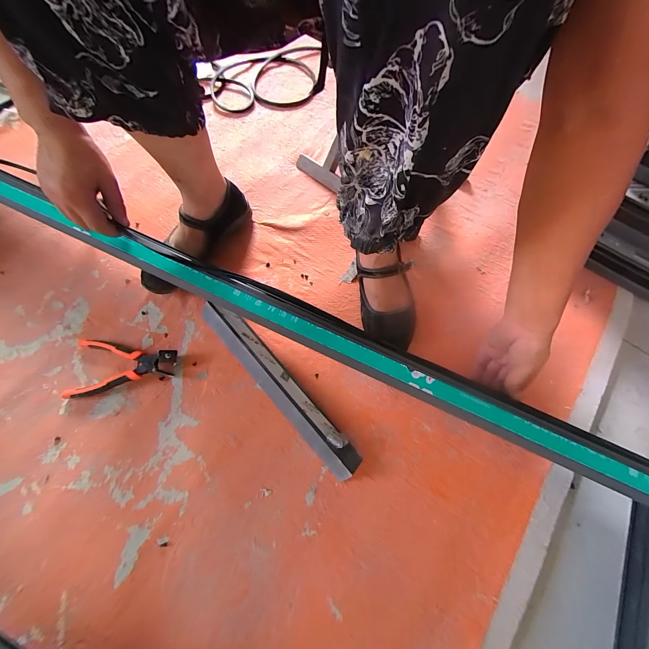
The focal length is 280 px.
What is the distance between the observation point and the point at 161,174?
1.981ft

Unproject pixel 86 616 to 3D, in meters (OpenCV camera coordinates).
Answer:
(-0.297, 0.364, 0.345)

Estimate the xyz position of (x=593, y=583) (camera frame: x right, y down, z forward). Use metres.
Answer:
(0.363, 0.349, 0.374)

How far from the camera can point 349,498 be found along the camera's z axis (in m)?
0.404

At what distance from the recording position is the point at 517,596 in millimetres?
363

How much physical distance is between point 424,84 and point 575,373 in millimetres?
551

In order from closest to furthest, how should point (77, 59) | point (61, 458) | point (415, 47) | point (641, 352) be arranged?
point (415, 47), point (77, 59), point (61, 458), point (641, 352)

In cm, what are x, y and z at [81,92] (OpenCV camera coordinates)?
(-23.2, -22.1, 26.4)

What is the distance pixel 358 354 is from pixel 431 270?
28.2cm

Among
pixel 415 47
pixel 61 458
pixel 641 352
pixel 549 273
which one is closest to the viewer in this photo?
pixel 415 47

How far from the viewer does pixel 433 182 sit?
0.751 feet

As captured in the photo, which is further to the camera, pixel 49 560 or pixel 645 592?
pixel 49 560

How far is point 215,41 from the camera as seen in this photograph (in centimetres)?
30.6

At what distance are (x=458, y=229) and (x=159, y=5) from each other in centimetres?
55.2

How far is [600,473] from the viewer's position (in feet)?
1.089

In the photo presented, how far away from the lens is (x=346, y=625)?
1.146 ft

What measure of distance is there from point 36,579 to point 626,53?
30.64 inches

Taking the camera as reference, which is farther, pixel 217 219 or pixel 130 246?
pixel 217 219

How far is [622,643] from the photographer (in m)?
0.329

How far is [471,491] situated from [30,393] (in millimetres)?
693

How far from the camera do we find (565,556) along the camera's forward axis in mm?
403

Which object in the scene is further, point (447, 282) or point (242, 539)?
point (447, 282)

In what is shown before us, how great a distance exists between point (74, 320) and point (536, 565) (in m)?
0.796
